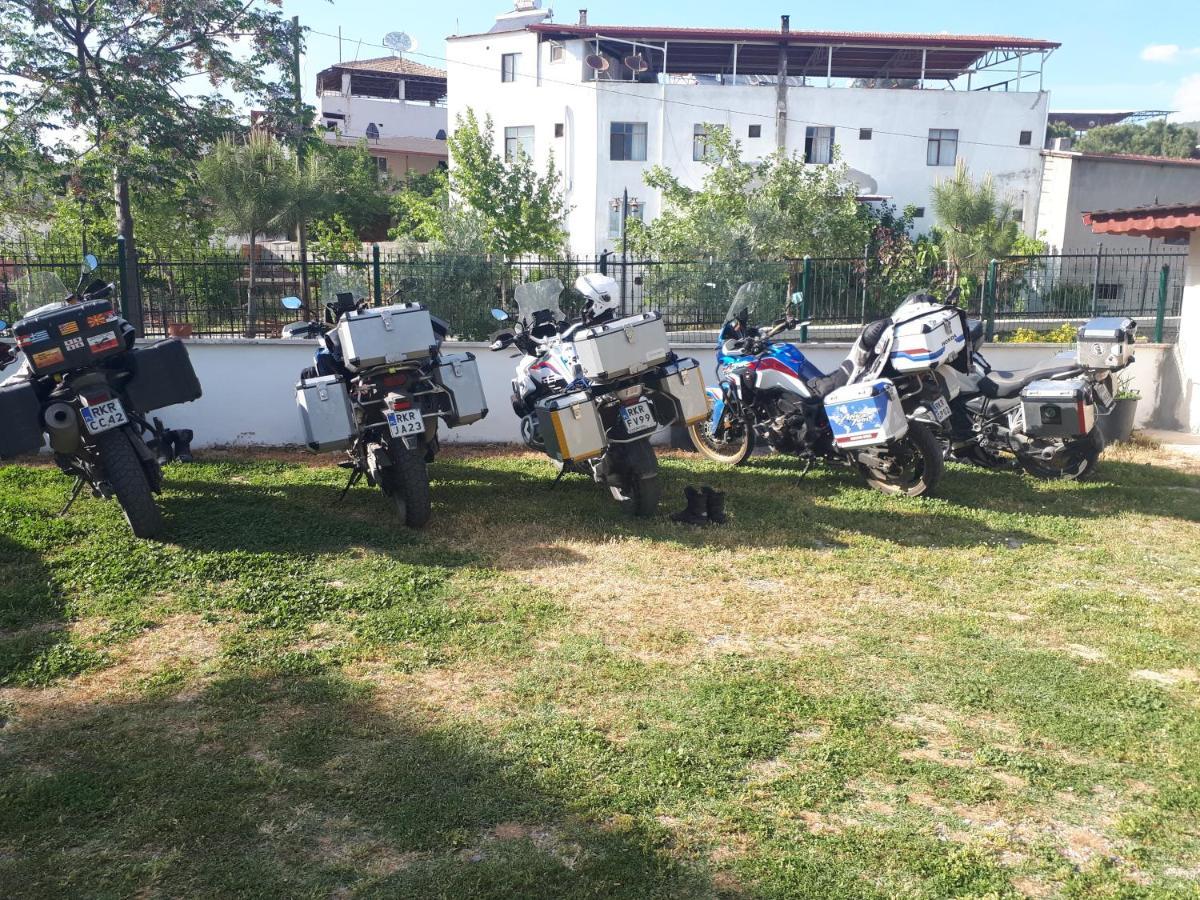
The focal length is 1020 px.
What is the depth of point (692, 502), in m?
6.99
